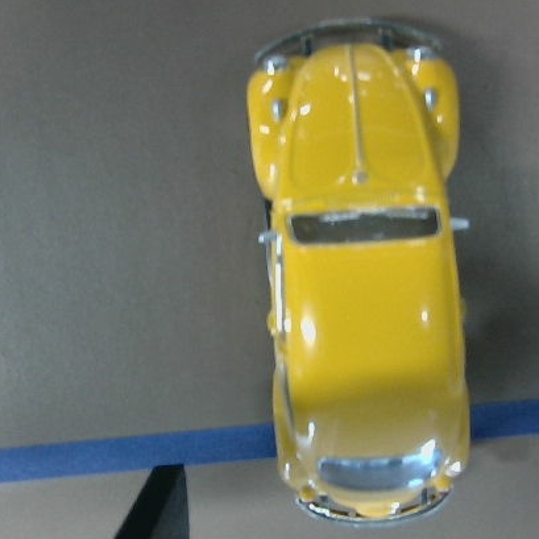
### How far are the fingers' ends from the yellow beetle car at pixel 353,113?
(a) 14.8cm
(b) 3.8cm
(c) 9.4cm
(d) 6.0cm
c

